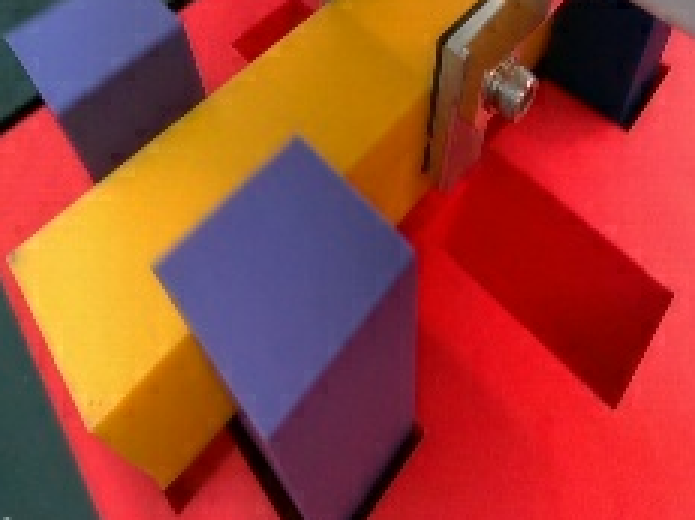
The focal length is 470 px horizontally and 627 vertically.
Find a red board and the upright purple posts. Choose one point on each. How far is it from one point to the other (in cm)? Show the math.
Red board: at (518, 494), depth: about 10.5 cm
Upright purple posts: at (293, 314), depth: about 6.7 cm
Offset in the image plane: about 5.8 cm
Depth offset = 10.5 - 6.7 = 3.8 cm
Distance = sqrt(offset in the image plane^2 + depth offset^2) = sqrt(5.8^2 + 3.8^2) = 6.9 cm
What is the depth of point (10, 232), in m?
0.15
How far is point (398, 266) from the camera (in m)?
0.07
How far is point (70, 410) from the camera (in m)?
0.12
